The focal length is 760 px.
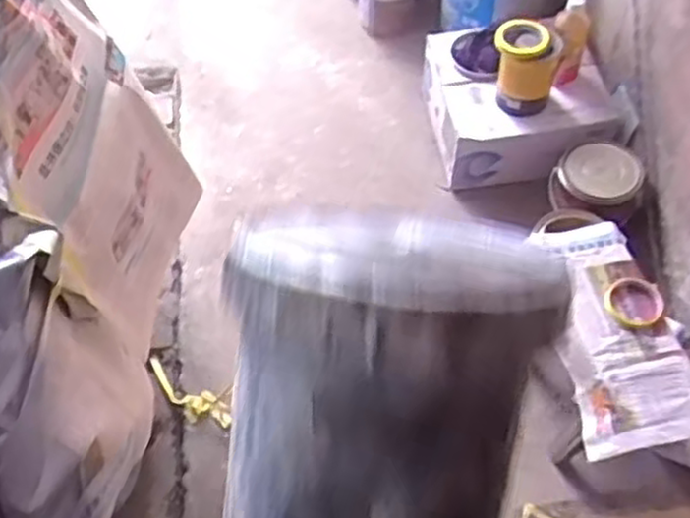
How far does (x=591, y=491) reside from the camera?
4.358 ft

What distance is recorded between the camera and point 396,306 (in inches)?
6.86

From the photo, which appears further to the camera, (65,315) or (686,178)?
(686,178)

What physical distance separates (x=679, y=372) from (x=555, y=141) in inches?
23.85

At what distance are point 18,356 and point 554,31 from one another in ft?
4.272

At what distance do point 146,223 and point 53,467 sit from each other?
0.417 meters

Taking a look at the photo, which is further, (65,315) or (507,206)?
(507,206)

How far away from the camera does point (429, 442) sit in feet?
0.622

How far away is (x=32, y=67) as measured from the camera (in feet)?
2.655

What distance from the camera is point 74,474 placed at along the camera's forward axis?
31.83 inches

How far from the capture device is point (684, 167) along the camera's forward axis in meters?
1.454

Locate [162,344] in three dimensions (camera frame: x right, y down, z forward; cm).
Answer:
(-37.3, 17.5, 153.1)

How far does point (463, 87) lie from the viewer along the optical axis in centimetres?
166.8

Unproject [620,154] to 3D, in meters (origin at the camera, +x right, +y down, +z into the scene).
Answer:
(0.549, -0.207, 1.569)

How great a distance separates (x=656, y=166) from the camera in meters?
1.533

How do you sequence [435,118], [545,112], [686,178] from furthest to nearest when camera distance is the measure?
[435,118]
[545,112]
[686,178]

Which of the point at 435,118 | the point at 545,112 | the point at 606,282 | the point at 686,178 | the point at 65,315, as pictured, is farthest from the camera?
the point at 435,118

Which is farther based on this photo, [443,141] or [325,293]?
[443,141]

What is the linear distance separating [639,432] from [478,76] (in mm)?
891

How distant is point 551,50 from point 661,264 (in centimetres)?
47.6

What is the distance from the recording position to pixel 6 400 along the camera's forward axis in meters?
0.639

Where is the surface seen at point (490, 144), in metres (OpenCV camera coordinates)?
(0.300, -0.234, 1.605)

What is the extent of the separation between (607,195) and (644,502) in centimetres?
59.1
